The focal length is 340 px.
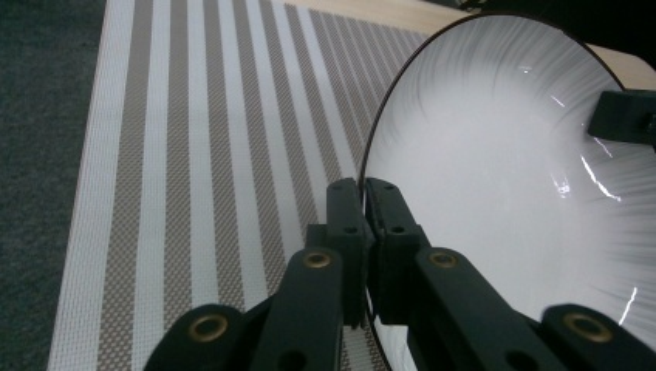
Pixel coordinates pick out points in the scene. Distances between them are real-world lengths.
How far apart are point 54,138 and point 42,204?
0.184 metres

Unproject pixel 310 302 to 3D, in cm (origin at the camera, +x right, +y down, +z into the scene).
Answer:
(-0.3, 2.1, 5.9)

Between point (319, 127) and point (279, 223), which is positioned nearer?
point (279, 223)

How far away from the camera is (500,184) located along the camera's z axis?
180 mm

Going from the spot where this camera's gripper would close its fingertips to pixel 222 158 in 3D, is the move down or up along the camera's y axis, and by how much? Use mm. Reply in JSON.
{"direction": "up", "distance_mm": 23}

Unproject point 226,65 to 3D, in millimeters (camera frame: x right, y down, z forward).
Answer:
(-72, -84, 235)

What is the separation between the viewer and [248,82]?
0.767ft

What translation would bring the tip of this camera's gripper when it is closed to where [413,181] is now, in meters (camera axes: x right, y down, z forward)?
(0.031, -0.009, 0.048)

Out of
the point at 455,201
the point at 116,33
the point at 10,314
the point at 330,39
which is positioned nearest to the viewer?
the point at 455,201

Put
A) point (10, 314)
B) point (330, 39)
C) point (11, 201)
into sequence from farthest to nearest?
point (11, 201)
point (10, 314)
point (330, 39)

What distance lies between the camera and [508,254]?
177 mm

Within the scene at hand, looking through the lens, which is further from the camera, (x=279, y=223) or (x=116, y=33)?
(x=116, y=33)

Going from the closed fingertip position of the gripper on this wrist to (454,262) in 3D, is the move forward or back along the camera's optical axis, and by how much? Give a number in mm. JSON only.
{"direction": "back", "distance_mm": 43}

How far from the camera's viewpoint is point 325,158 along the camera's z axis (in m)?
0.222

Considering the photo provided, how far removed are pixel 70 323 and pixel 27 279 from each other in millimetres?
739

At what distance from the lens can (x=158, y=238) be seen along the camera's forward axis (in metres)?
0.161

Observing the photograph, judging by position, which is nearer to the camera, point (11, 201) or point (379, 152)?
point (379, 152)

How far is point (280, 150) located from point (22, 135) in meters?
0.922

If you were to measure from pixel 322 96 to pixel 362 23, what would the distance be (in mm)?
123

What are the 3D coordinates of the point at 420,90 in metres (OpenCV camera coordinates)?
(0.043, -0.045, 0.157)

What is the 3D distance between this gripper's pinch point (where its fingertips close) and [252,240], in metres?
0.083

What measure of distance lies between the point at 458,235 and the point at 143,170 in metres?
0.167

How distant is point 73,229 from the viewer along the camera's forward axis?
0.150m

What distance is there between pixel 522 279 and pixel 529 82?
0.340 feet

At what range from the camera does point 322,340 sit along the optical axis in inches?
1.99

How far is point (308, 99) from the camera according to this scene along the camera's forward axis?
0.804ft

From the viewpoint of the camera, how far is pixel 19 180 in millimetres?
748
